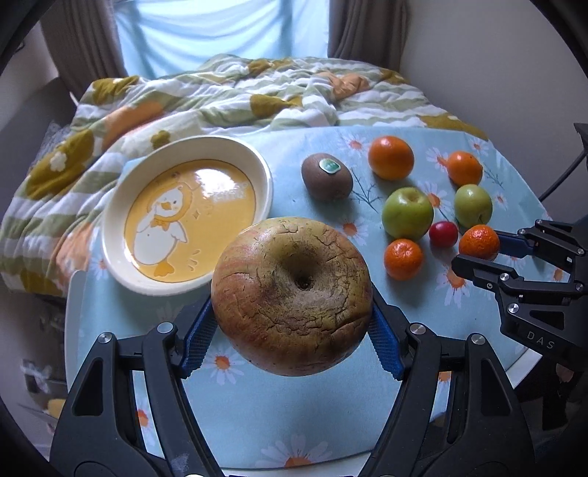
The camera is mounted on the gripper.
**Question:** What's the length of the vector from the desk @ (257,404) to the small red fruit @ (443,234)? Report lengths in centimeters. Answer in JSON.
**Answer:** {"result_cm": 24}

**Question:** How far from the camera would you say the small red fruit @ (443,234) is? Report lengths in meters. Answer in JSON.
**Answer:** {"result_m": 0.20}

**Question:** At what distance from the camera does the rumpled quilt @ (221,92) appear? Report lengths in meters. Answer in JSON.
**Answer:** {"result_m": 0.69}

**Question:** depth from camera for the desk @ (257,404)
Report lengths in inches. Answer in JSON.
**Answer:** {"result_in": 5}

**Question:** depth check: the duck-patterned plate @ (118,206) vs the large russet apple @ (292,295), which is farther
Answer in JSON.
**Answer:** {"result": "duck-patterned plate"}

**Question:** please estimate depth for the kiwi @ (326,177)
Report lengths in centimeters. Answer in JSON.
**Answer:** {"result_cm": 22}

